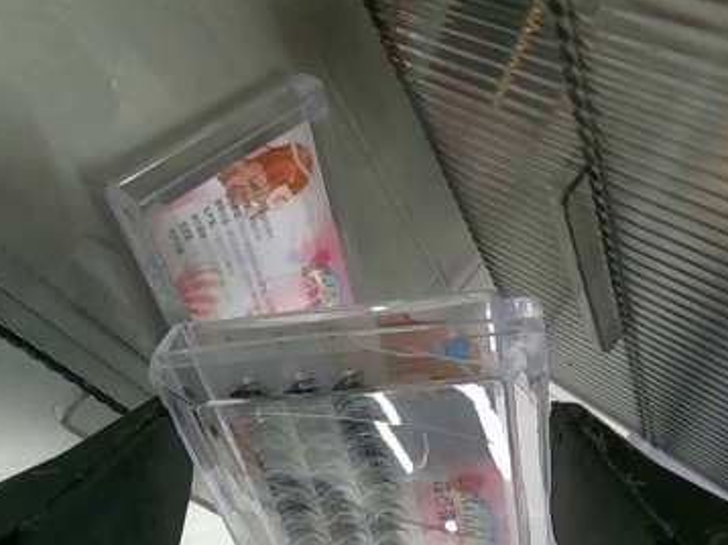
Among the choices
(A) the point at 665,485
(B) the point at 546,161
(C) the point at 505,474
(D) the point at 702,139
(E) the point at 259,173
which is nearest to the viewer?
(A) the point at 665,485

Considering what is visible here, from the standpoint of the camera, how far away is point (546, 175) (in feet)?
0.534

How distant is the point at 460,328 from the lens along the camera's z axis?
4.77 inches

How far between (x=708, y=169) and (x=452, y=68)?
0.056 metres

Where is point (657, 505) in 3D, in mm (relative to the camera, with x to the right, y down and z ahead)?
(34, 27, 88)

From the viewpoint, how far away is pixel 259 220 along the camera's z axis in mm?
213

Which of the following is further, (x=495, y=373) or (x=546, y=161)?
(x=546, y=161)

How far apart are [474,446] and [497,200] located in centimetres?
7.6

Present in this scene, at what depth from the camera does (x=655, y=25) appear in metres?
0.106

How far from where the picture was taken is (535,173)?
16.5 cm

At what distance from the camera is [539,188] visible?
0.169m

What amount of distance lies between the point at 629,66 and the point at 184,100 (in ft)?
0.419

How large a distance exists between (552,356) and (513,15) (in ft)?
0.513

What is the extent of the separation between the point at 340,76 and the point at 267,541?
0.144m

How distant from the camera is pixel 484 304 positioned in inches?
4.77

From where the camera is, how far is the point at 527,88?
0.142 m

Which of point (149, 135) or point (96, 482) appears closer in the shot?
point (96, 482)

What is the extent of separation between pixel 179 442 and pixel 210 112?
109 mm

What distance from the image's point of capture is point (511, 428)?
5.16 inches

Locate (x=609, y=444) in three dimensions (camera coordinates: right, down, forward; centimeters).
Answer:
(3.5, 2.5, 11.2)

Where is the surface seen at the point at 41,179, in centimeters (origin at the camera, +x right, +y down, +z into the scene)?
(-7.6, -2.2, 19.4)

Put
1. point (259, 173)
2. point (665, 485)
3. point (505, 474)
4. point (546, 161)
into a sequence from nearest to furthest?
point (665, 485) < point (505, 474) < point (546, 161) < point (259, 173)
